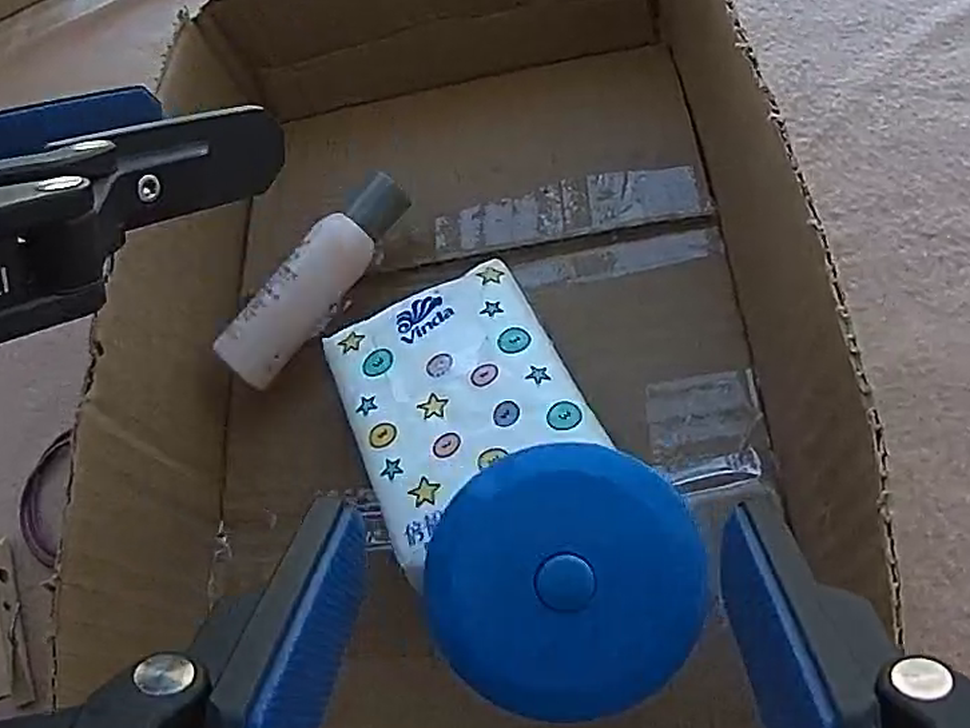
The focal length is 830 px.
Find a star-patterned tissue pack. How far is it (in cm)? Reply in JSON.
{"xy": [465, 378], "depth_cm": 19.6}
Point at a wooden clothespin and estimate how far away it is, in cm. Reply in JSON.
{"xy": [7, 619], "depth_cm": 22.0}
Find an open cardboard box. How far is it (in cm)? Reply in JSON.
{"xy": [804, 235], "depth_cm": 16.7}
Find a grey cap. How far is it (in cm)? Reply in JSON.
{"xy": [376, 206], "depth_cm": 24.9}
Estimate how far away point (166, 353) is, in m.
0.215
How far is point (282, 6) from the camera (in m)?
0.260
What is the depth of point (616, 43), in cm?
27.9
